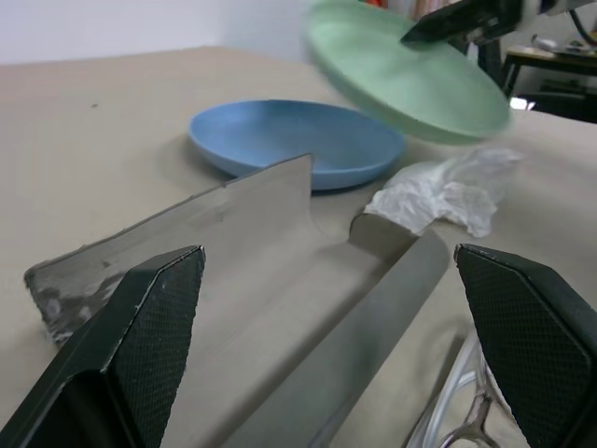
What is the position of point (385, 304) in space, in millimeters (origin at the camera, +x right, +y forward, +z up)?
(34, 144, -31)

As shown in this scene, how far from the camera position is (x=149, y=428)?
66mm

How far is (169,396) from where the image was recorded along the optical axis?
0.246 ft

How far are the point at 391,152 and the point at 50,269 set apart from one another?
27.8cm

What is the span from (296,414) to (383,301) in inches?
2.23

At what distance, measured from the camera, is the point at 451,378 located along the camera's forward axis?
152 mm

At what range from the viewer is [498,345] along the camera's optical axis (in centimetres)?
8.1

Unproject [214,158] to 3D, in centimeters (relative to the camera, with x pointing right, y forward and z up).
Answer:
(-6.5, 28.1, 5.2)

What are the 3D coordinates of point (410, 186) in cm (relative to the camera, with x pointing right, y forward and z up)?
(7.6, 24.9, 2.7)

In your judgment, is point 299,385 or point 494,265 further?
point 299,385

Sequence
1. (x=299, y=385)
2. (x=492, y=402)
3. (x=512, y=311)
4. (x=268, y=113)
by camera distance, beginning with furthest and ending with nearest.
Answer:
(x=268, y=113), (x=492, y=402), (x=299, y=385), (x=512, y=311)

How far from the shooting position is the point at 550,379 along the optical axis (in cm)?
6.4

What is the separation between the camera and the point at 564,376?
61mm

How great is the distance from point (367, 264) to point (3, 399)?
0.570ft

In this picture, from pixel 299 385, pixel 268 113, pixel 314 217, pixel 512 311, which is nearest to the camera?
pixel 512 311

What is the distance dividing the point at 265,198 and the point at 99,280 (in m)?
0.10

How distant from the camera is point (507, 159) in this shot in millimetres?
247

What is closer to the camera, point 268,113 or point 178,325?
point 178,325

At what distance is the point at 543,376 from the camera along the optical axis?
0.07 meters

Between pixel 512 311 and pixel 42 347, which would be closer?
pixel 512 311

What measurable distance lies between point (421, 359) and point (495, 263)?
95mm

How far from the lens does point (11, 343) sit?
15.0 cm
